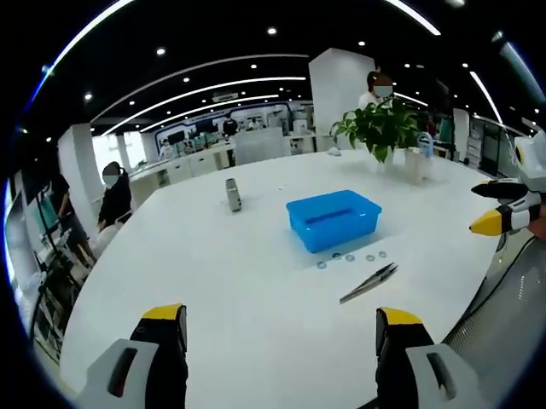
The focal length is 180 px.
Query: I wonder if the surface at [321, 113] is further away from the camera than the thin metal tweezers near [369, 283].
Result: yes
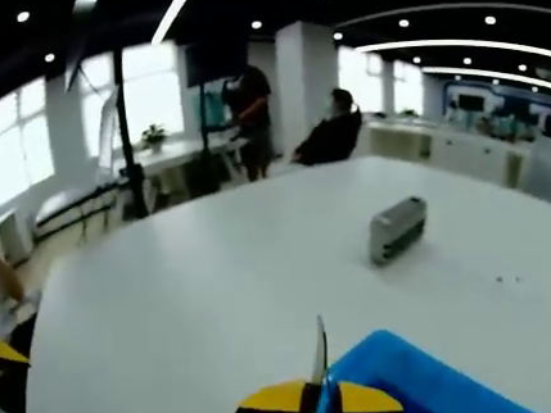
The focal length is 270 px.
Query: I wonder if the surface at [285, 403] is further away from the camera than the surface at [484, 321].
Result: no
